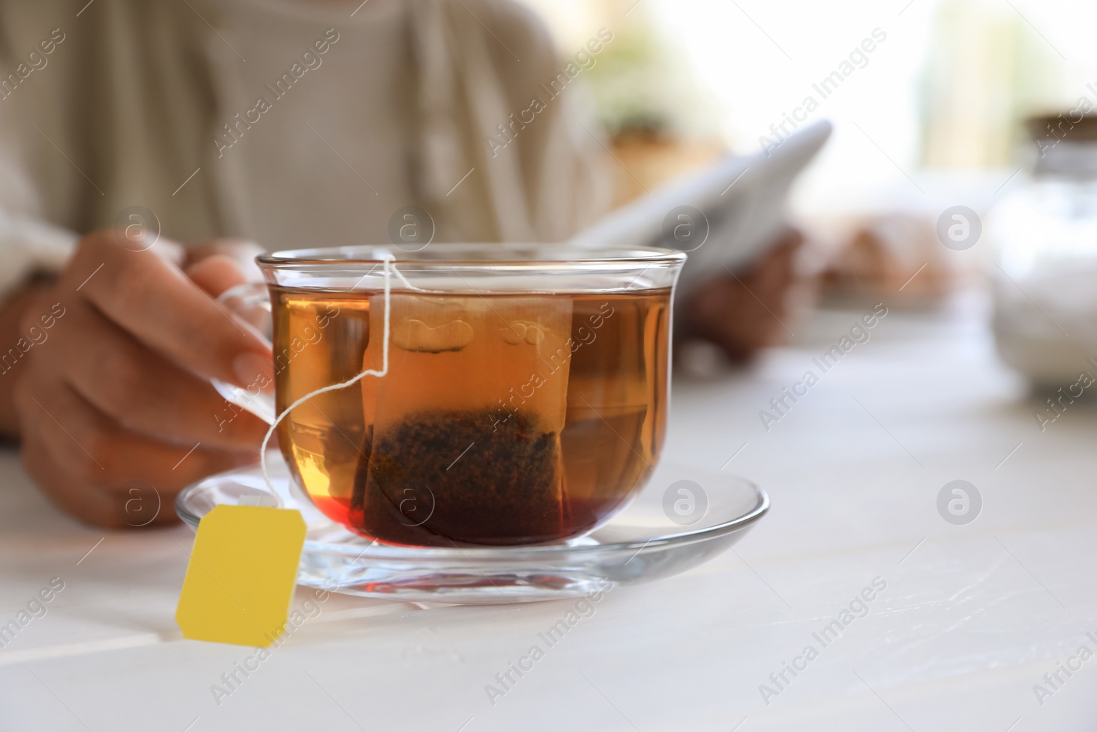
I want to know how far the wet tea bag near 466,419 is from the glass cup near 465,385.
0.008 metres
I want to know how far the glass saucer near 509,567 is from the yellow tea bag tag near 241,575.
0.059 metres
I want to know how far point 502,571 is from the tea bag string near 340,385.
0.057 metres
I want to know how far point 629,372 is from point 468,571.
0.064 metres
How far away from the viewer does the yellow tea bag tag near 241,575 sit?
0.271 metres
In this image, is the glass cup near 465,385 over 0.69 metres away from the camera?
nope
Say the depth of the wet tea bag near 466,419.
0.276 metres
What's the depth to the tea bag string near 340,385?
0.282 metres
